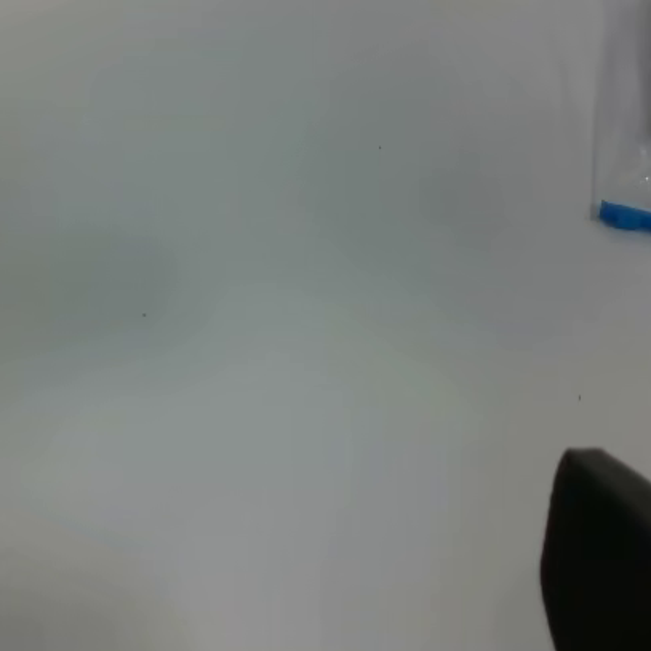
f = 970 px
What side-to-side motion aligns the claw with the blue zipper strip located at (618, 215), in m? 0.175 m to the right
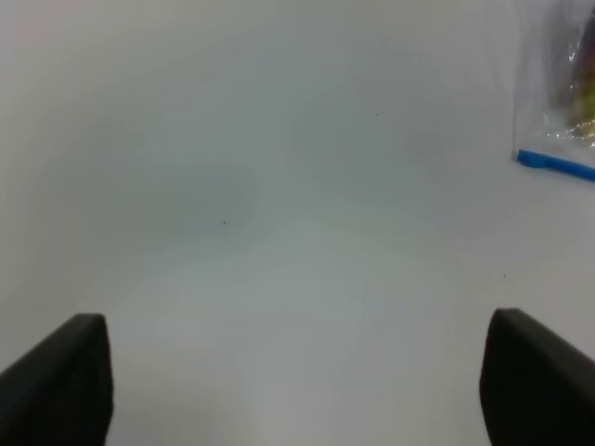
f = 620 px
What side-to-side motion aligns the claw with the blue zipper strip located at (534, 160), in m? 0.179 m to the right
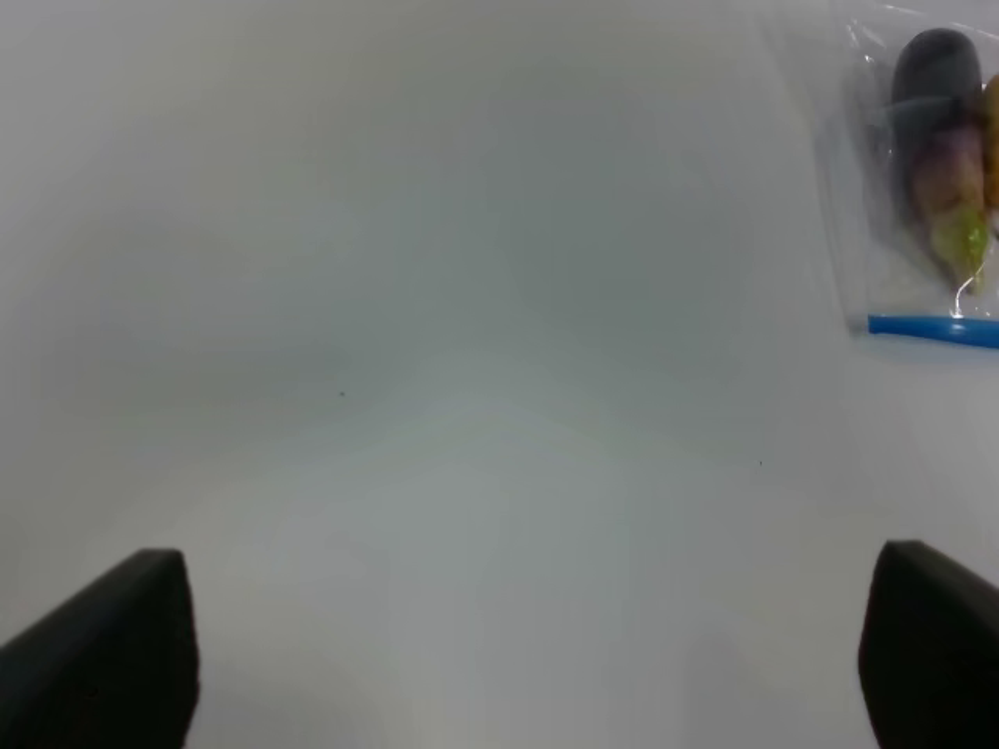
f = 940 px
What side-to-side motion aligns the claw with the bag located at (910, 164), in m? 0.208 m to the right
